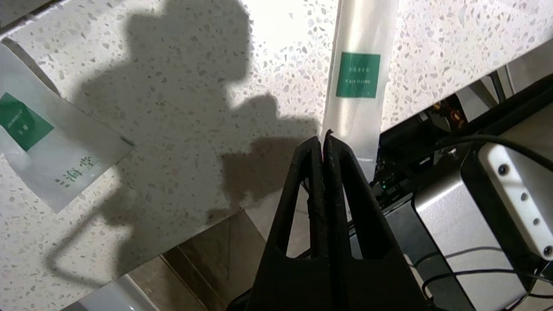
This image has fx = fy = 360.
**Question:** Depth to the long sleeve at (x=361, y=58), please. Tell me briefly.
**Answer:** Approximately 8.8 inches.

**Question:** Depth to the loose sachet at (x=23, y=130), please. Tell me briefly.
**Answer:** Approximately 8.0 inches.

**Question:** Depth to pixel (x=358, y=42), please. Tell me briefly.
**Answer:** Approximately 8.7 inches.

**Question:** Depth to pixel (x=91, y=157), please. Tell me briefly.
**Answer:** Approximately 8.8 inches.

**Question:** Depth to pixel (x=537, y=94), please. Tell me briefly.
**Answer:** Approximately 15.0 inches.

